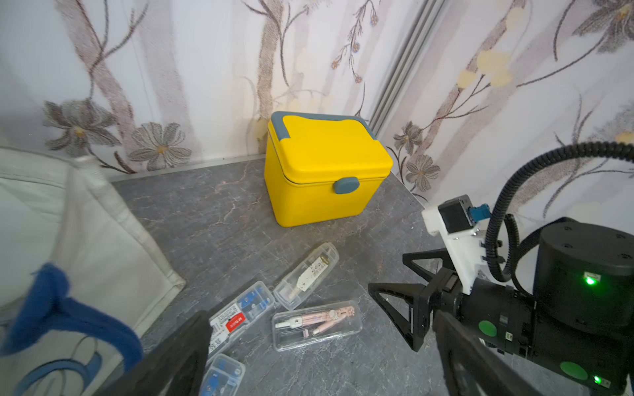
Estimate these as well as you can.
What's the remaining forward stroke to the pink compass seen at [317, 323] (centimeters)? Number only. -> 15.6
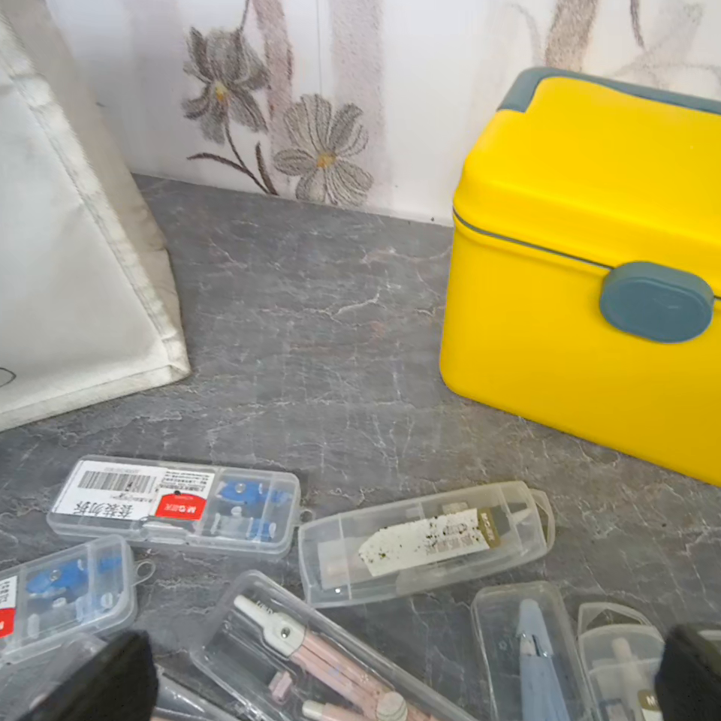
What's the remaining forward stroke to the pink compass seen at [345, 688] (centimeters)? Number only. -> 8.3
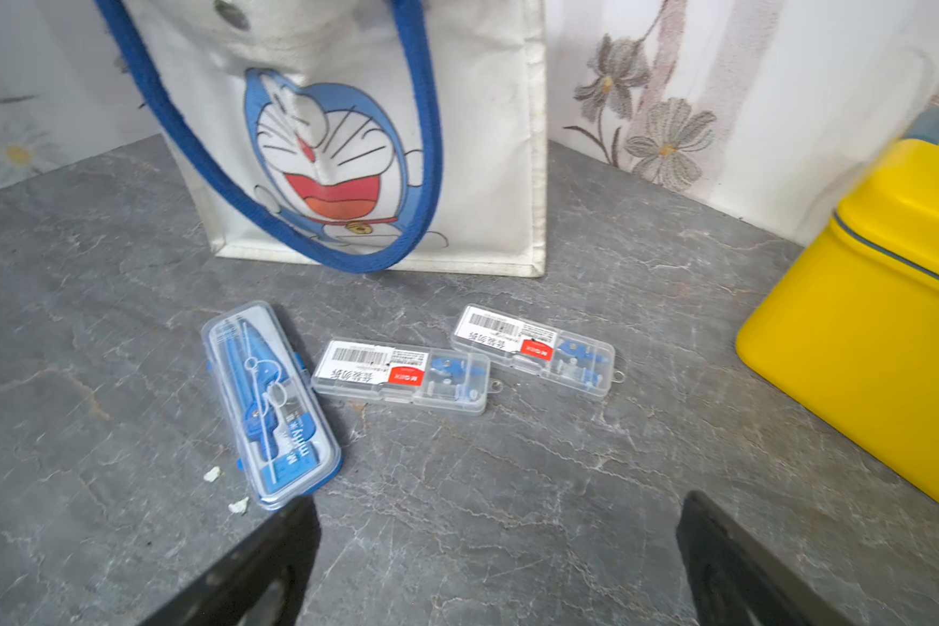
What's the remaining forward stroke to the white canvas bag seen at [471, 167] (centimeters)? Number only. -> 21.5
